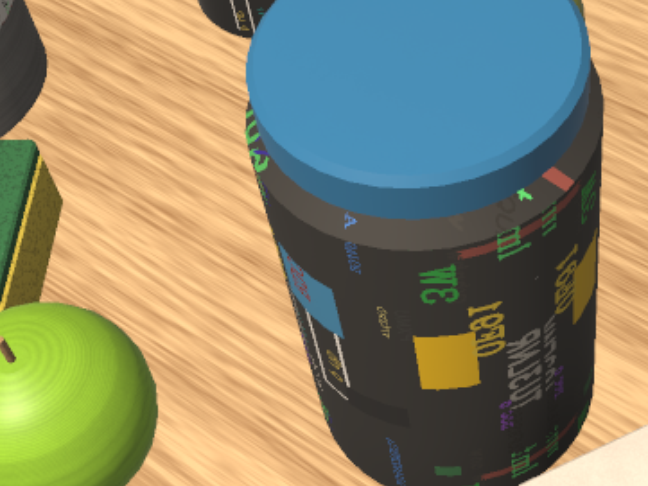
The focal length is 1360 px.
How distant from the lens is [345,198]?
30.0 centimetres

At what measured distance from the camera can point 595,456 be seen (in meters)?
0.362

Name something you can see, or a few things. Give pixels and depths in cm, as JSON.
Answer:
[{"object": "jar", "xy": [435, 207], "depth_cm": 29.6}]

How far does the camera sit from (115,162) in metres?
0.512

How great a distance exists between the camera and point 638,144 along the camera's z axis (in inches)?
19.02

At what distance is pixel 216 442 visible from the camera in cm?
43.6

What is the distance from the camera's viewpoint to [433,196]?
0.961 feet

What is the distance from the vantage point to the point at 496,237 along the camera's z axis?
303 millimetres

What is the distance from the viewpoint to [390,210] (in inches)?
11.75
